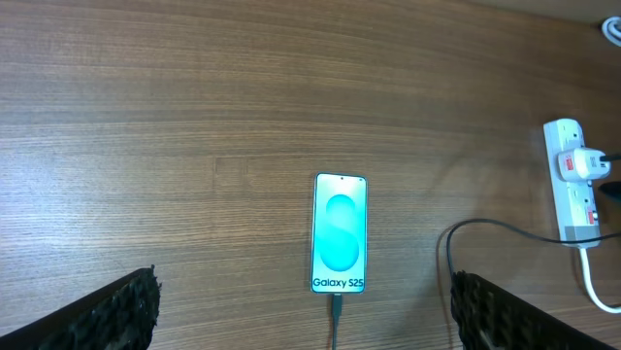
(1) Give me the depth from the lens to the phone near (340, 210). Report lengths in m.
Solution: Around 0.399 meters.
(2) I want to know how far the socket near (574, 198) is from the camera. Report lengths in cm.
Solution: 49.1 centimeters or so.
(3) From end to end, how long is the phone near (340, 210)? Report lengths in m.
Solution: Somewhere around 0.146 meters.
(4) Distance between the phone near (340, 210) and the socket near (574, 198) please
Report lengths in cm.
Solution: 39.1 centimeters or so.
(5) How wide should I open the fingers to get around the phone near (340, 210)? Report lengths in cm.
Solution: About 6.9 centimeters, judging by the image.
